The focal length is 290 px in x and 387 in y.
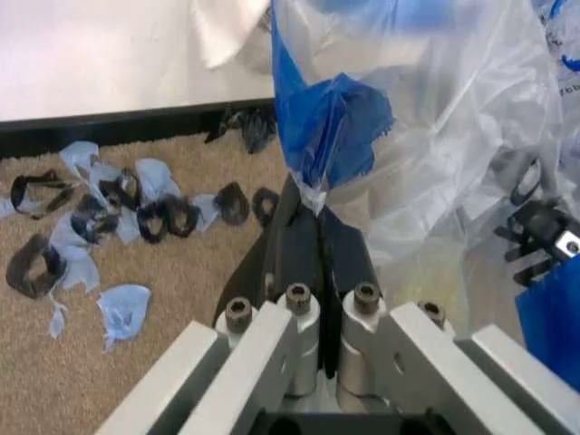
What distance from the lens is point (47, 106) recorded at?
0.38 meters

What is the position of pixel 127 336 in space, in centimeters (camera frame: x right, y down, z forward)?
(-21.4, 11.8, 38.7)

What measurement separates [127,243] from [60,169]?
4.62 inches

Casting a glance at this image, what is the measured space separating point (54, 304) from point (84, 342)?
0.169 feet

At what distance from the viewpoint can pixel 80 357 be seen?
363 millimetres

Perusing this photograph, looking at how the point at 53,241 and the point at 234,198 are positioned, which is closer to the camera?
the point at 53,241

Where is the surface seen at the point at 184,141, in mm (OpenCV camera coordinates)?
(-179, -98, 504)

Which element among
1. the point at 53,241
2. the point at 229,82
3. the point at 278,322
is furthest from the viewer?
the point at 229,82

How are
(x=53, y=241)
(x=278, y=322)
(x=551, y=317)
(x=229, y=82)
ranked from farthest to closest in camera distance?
(x=229, y=82)
(x=53, y=241)
(x=551, y=317)
(x=278, y=322)

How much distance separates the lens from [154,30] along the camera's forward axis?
0.37m

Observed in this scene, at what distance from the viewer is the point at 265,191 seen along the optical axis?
1.755 ft

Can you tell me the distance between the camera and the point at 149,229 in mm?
435

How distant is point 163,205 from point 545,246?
44.6 cm

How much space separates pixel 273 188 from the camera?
54.7cm

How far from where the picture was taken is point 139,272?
0.41 m

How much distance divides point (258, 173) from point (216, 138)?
0.09 meters

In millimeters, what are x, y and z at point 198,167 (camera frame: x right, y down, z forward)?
(-153, -65, 501)

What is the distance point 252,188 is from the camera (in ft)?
1.74

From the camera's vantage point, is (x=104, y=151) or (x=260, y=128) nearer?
(x=104, y=151)

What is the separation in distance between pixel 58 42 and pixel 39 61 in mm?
31

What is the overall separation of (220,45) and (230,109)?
0.502ft

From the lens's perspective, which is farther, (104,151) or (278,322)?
(104,151)

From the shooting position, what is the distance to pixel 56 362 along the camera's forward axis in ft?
1.16
